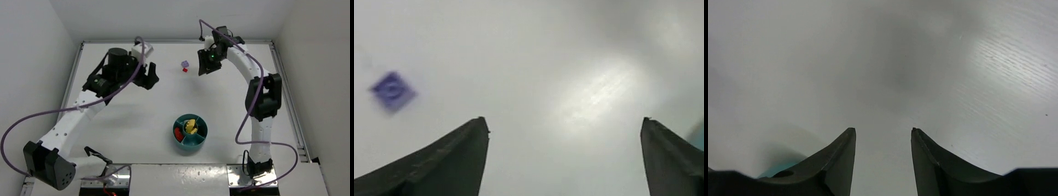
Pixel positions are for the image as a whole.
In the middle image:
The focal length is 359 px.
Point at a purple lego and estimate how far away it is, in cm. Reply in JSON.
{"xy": [393, 91], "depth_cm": 38.0}
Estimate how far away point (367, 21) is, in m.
0.41
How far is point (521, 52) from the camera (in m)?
0.42
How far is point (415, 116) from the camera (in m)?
0.39
